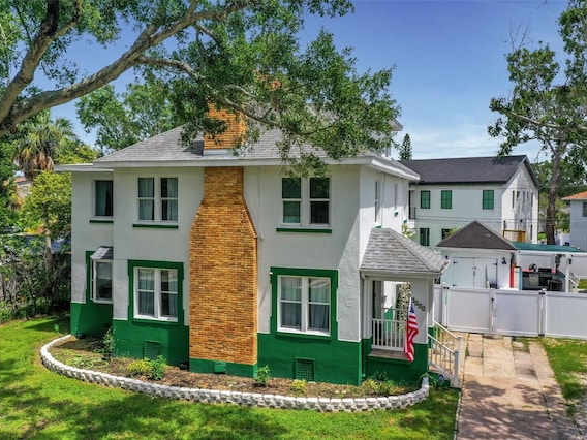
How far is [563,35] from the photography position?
11.9m

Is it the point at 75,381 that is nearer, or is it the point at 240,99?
the point at 240,99

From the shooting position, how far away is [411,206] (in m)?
39.1

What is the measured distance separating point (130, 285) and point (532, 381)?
12.4 metres

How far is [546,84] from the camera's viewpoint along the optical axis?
12538 millimetres

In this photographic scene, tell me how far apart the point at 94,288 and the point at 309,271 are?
8.84 m

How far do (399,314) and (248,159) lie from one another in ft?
25.7

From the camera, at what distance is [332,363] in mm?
12457

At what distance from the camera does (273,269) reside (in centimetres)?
1298

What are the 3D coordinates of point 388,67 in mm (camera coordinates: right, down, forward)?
(2088, -3363, 9809)

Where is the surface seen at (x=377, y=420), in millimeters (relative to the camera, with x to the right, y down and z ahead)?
(1978, 4716, 10437)

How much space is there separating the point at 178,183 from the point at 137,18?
16.3ft

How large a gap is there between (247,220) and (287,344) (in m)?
3.75

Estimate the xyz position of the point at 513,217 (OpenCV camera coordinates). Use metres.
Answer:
(18.92, -0.22, 37.98)

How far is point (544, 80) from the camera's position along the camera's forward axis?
1250cm

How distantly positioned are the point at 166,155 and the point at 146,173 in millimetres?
994

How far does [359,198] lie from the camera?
39.9 ft

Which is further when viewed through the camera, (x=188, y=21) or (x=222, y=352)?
(x=222, y=352)

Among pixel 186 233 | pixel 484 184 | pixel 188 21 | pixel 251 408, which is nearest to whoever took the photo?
pixel 188 21

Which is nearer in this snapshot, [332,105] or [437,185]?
[332,105]

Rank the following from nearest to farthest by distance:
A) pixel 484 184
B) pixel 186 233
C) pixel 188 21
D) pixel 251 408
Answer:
pixel 188 21, pixel 251 408, pixel 186 233, pixel 484 184

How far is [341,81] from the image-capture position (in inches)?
378

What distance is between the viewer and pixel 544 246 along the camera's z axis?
25.9 meters
